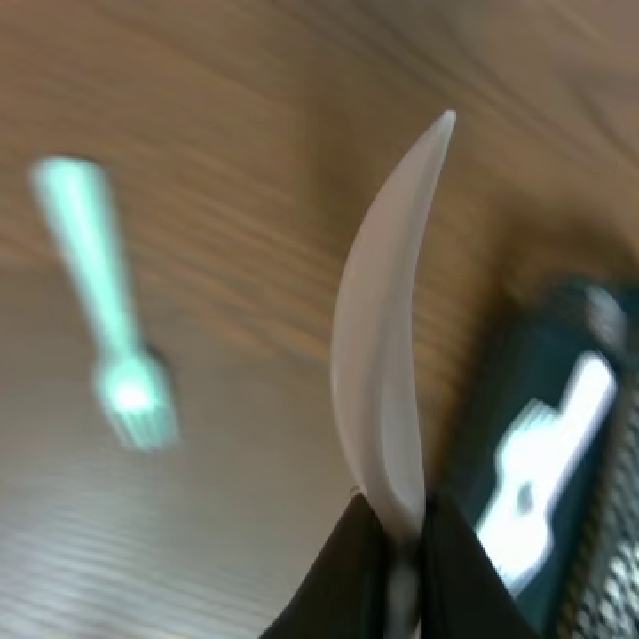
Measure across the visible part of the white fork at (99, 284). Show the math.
True size: about 16.3 cm
Edge pixels: (60, 157), (150, 449)
Apparent size = sqrt((150 - 60)^2 + (449 - 157)^2) = 306 px
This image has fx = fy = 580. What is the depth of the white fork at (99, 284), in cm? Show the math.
Depth = focal length * true size / apparent size = 580 * 16.3 / 306 = 30.9 cm
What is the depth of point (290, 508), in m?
0.331
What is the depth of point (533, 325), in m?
0.372
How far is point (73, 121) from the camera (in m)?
0.306
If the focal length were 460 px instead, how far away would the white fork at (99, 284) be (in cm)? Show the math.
Depth = focal length * true size / apparent size = 460 * 16.3 / 306 = 24.5 cm
